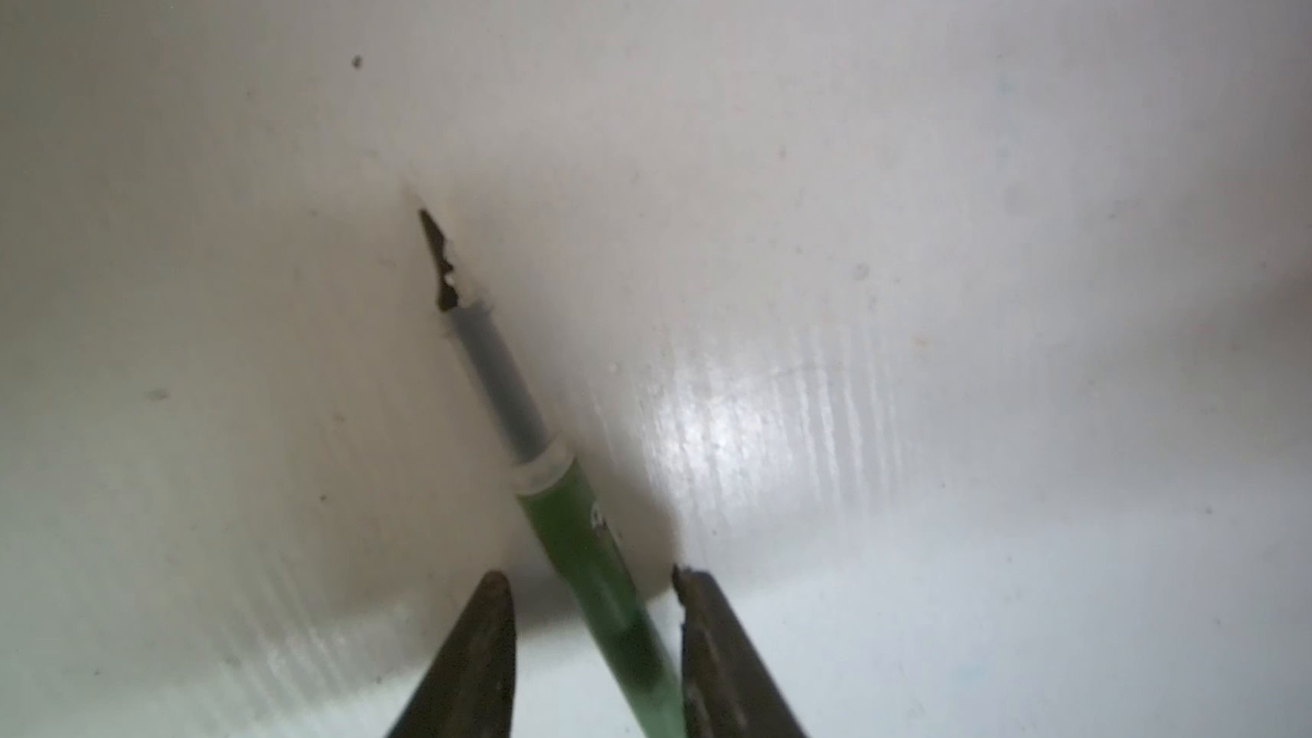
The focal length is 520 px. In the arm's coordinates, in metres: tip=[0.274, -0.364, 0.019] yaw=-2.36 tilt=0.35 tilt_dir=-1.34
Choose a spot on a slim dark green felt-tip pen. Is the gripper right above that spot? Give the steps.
Slim dark green felt-tip pen: at (566, 513)
Where the gripper would land: (594, 598)
Error right in the picture ~ -0.006 m
Error up in the picture ~ 0.017 m
Picture right, in the arm's axes = (cos(yaw), sin(yaw)) = (cos(-2.36), sin(-2.36)) = (-0.710, -0.704)
Picture up, in the arm's axes = (-sin(yaw), cos(yaw)) = (0.704, -0.710)
Move = error right * picture right + error up * picture up = -0.006 * (-0.710, -0.704) + 0.017 * (0.704, -0.710) = (0.016, -0.008) m
Goal = tip + move = (0.274, -0.364) + (0.016, -0.008) = (0.290, -0.372) m
Distance to move = sqrt(0.016**2 + (-0.008)**2) = 0.018 m
Lined up (within 0.02 m)? 0.018 < 0.02, so yes
